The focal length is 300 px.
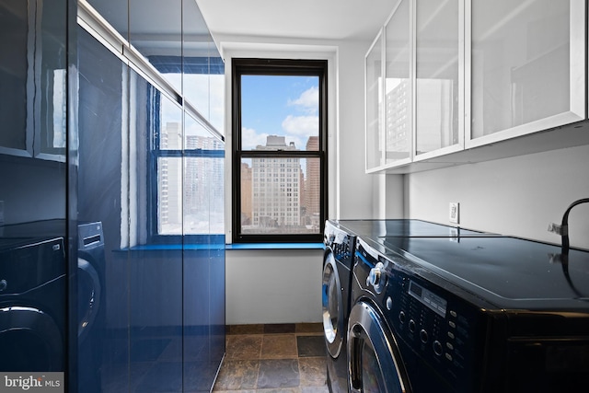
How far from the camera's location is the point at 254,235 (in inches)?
113

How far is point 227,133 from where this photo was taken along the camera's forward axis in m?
2.79

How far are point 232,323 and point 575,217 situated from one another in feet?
8.04

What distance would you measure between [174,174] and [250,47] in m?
1.99

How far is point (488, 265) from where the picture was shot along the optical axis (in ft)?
2.59

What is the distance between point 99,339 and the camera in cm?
72

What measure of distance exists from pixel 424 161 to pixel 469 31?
23.2 inches

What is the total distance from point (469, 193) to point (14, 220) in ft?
5.72

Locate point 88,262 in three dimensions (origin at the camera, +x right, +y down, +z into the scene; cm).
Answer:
(-45, 15, 67)

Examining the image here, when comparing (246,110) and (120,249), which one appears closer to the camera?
(120,249)

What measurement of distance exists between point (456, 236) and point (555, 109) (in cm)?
67

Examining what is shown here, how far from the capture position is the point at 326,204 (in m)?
2.91

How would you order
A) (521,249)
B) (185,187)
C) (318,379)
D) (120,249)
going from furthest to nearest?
(318,379), (185,187), (521,249), (120,249)

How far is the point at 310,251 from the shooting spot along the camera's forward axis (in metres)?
2.69

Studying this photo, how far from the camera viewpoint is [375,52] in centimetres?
209

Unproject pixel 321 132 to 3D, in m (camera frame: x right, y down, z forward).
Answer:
(0.26, -0.63, 2.93)

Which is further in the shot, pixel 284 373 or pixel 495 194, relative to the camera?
pixel 284 373

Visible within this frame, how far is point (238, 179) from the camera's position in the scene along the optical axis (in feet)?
9.34

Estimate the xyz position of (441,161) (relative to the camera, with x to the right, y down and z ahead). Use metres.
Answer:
(0.72, -0.17, 1.49)

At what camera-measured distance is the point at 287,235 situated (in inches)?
114

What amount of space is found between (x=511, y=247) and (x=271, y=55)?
250 cm

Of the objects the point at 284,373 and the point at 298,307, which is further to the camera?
the point at 298,307

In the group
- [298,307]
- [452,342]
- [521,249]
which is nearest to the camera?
[452,342]
